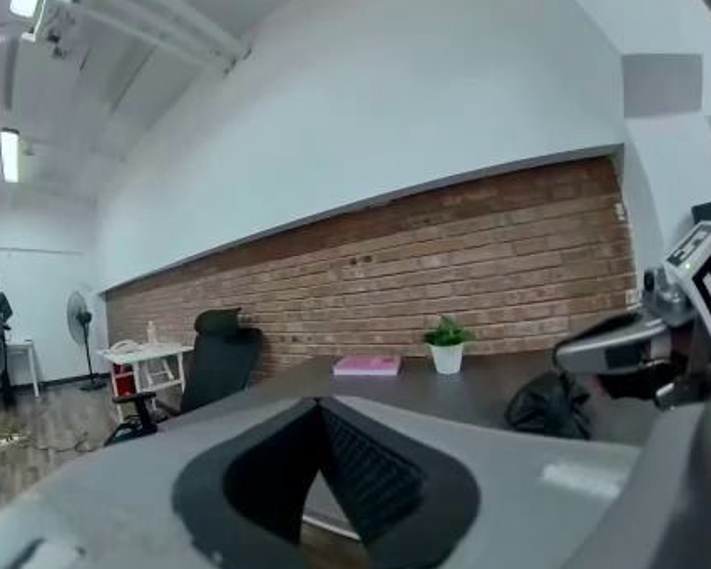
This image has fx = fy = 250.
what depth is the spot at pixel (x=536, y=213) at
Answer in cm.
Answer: 84.6cm.
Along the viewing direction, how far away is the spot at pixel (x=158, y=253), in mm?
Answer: 1663mm.
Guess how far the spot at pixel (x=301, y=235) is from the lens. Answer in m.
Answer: 1.250m.
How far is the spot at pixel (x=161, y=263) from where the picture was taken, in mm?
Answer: 1637mm.
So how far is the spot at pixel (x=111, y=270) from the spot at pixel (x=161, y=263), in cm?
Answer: 158.0cm.
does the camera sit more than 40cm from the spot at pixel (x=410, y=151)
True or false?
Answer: True.
